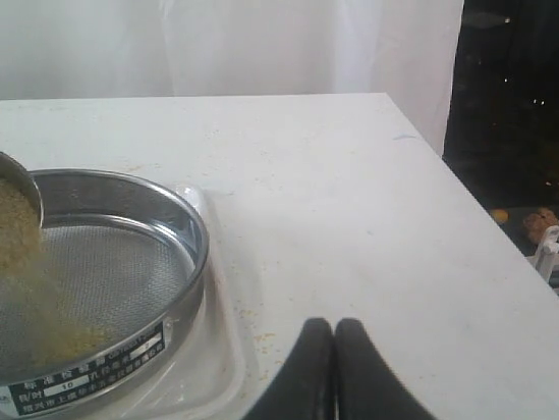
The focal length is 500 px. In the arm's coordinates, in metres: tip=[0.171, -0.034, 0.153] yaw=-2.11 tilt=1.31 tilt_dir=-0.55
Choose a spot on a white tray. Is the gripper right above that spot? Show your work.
White tray: at (219, 357)
Going straight down, the gripper lands: below the image
Offset right in the image ≈ -0.056 m
Offset up in the image ≈ 0.138 m
Image right, in the arm's axes = (cos(yaw), sin(yaw)) = (cos(-2.11), sin(-2.11)) = (-0.513, -0.858)
Image up, in the arm's axes = (-sin(yaw), cos(yaw)) = (0.858, -0.513)
Move = offset right · image right + offset up · image up = -0.056 · (-0.513, -0.858) + 0.138 · (0.858, -0.513) = (0.147, -0.023) m
New position = tip + move = (0.171, -0.034) + (0.147, -0.023) = (0.318, -0.057) m
Length of the move = √(0.147² + (-0.023)²) = 0.149 m
Lined up (within 0.02 m)? 0.149 ≥ 0.02, so no
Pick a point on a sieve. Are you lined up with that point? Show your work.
Sieve: at (184, 256)
Going straight down, the gripper lands: below the image
Offset right in the image ≈ -0.098 m
Offset up in the image ≈ 0.230 m
Image right, in the arm's axes = (cos(yaw), sin(yaw)) = (cos(-2.11), sin(-2.11)) = (-0.513, -0.858)
Image up, in the arm's axes = (-sin(yaw), cos(yaw)) = (0.858, -0.513)
Move = offset right · image right + offset up · image up = -0.098 · (-0.513, -0.858) + 0.230 · (0.858, -0.513) = (0.248, -0.034) m
New position = tip + move = (0.171, -0.034) + (0.248, -0.034) = (0.419, -0.068) m
Length of the move = √(0.248² + (-0.034)²) = 0.250 m
Lined up (within 0.02 m)? 0.250 ≥ 0.02, so no
